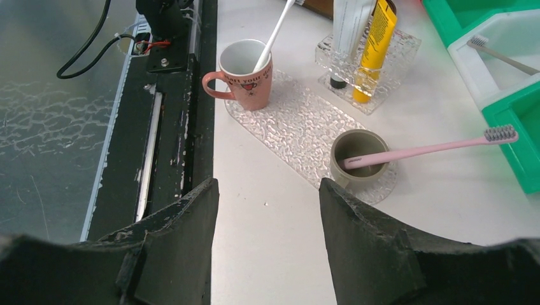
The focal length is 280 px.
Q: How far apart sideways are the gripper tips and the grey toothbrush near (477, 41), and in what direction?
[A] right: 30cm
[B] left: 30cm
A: A
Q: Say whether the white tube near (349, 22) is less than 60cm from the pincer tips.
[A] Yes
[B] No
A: A
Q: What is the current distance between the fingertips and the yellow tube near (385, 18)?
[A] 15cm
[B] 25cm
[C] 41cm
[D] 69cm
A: B
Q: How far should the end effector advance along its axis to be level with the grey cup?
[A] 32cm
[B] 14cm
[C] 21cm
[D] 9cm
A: B
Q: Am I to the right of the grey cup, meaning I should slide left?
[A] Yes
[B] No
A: B
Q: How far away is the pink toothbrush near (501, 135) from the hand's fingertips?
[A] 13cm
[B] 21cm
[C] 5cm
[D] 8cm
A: B
